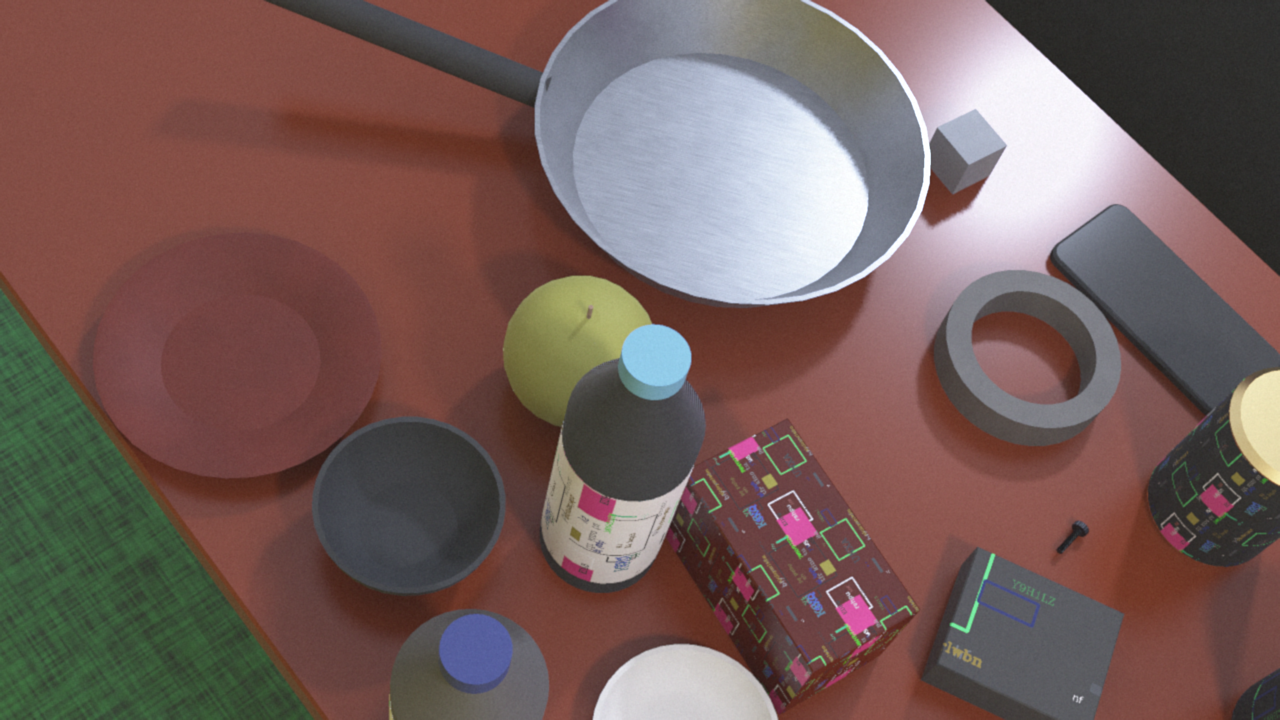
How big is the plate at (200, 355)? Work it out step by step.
Real size ≈ 15.2 cm
Edges: (93, 355), (381, 355)
Apparent size = 381 − 93 = 288 px
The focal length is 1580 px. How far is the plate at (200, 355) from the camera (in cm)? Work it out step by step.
Distance from the camera = focal length × real size ÷ apparent size = 1580 × 15.2 ÷ 288 = 83.4 cm
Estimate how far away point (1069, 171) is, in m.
1.02
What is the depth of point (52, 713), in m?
1.66
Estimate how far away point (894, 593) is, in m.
0.78
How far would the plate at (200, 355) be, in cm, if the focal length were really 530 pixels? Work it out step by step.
Distance from the camera = focal length × real size ÷ apparent size = 530 × 15.2 ÷ 288 = 28.0 cm
